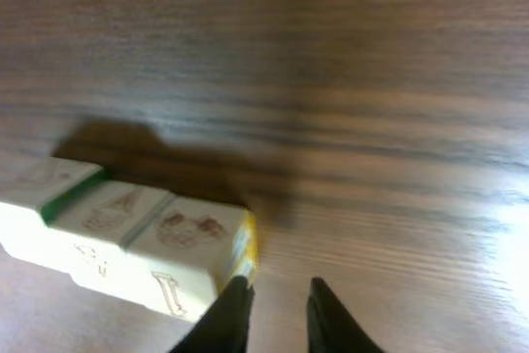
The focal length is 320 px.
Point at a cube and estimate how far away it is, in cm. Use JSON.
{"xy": [23, 201], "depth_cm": 10.5}
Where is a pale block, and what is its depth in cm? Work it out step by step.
Pixel: (99, 224)
Opposite edges: (86, 286), (121, 182)
Apparent size = √((121 - 86)² + (286 - 182)²) = 110 px
True size ≈ 3.9 cm
Distance from the camera = focal length · true size / apparent size = 320 · 3.9 / 110 = 11.3 cm
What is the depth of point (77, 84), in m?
0.11
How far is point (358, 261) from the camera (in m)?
0.11
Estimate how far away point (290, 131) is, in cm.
9.3
